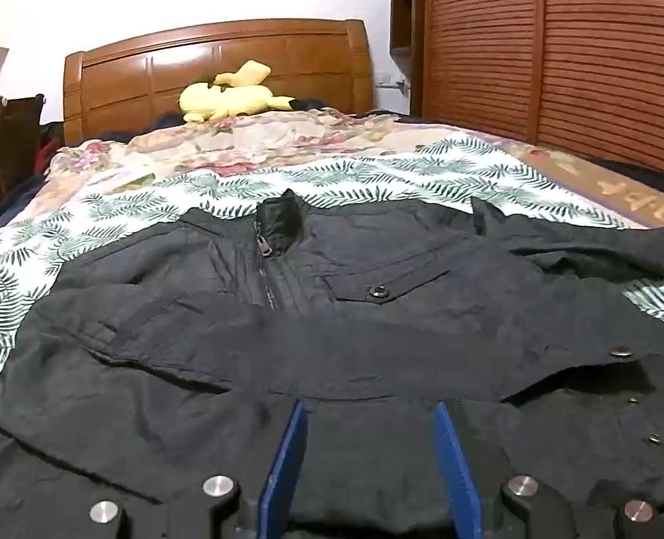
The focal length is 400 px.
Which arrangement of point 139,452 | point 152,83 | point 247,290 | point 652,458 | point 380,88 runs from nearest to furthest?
point 652,458, point 139,452, point 247,290, point 152,83, point 380,88

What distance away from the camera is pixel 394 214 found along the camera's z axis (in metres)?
0.467

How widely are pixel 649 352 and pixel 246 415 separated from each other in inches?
10.28

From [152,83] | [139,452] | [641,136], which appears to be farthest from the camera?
[152,83]

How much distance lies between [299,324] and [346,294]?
0.057 metres

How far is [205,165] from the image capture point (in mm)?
1001

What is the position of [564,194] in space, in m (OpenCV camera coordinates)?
(0.393, -0.139, 0.588)

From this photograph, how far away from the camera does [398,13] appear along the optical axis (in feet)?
5.711

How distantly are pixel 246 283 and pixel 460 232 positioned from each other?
234mm

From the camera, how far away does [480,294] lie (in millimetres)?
310

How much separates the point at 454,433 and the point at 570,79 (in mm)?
1112

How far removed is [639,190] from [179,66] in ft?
5.735

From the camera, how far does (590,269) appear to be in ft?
1.081

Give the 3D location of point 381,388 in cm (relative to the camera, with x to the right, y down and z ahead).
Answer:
(2.9, 7.0, 22.4)

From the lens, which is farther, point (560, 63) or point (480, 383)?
point (560, 63)

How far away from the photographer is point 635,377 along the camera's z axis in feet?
0.626

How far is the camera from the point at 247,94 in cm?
150.3

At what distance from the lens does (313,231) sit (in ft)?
1.506

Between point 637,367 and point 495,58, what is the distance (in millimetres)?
1245

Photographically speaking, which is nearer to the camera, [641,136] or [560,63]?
[641,136]

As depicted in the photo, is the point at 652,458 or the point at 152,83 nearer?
the point at 652,458

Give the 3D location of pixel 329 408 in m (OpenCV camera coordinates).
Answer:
(-0.002, 0.077, 0.213)

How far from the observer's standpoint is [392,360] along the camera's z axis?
247mm
